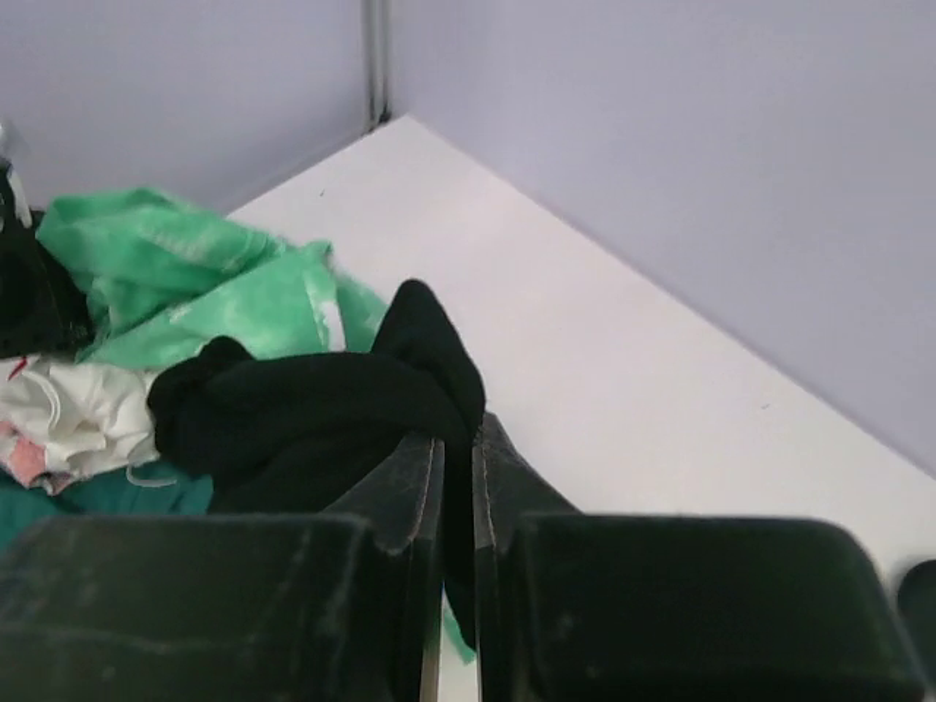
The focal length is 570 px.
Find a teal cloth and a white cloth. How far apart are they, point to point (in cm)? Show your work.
Teal cloth: at (108, 493), depth ≈ 46.2 cm
White cloth: at (82, 410), depth ≈ 41.8 cm
Offset in the image plane ≈ 7.3 cm
Depth offset = 46.2 − 41.8 = 4.4 cm
Straight-line distance = √(offset in the image plane² + depth offset²) = √(7.3² + 4.4²) = 8.5 cm
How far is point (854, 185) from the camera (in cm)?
51.3
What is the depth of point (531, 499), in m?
0.086
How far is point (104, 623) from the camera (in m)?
0.030
